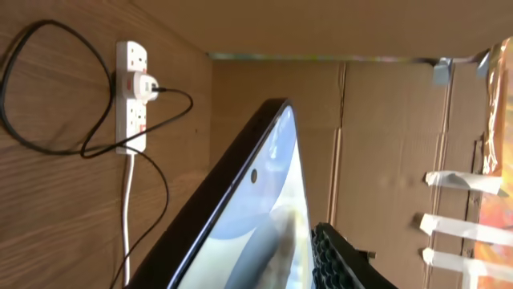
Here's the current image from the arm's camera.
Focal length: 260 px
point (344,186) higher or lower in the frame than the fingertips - Higher.
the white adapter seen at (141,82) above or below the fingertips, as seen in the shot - Above.
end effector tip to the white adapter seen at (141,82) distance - 43 cm.
